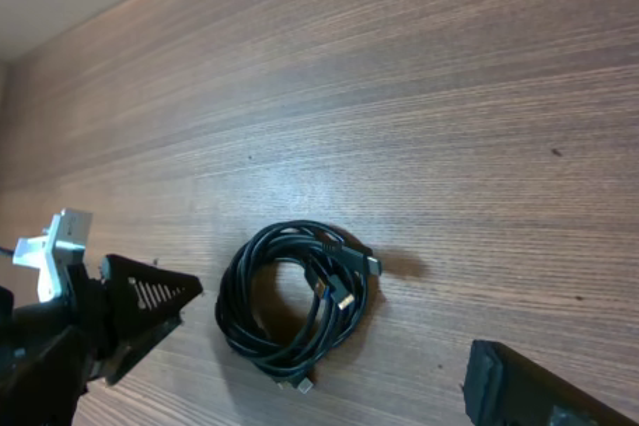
Q: Relative to my gripper, is the coil at (243, 293) on the left or the right?
A: left
Q: How far ahead, along the approach direction, is the coil at (243, 293) from the gripper fingers (inches)? Number only.
A: 9.7
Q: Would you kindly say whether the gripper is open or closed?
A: It appears to be open.
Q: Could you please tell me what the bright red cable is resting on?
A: The cable is actually black; it's on a wood-grain surface.
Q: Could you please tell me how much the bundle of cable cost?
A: Sorry, the photo can't show its price.
